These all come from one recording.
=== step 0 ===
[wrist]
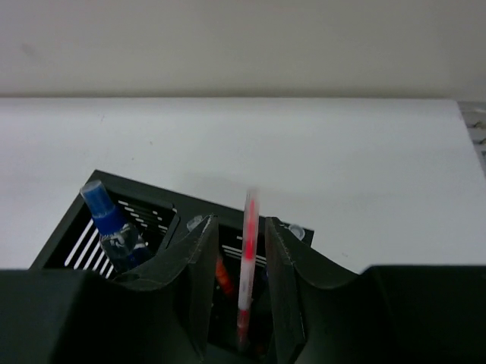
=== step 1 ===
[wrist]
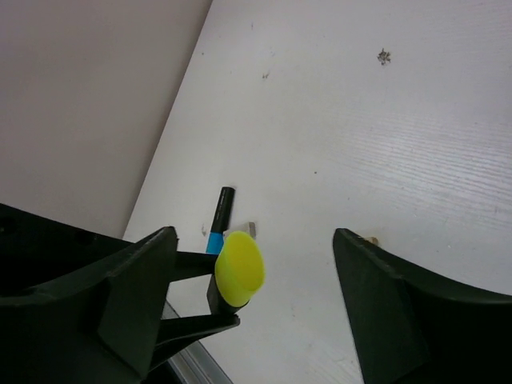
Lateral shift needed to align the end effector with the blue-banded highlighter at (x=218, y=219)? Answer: Left by 54 millimetres
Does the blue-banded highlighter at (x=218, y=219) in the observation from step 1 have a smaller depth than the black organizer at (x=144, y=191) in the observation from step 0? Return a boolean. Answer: False
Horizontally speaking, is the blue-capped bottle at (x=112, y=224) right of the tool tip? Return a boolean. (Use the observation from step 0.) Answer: False
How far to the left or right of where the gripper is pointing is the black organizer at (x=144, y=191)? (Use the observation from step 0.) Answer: Left by 76 millimetres
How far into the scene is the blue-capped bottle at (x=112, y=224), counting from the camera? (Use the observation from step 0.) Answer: About 236 millimetres
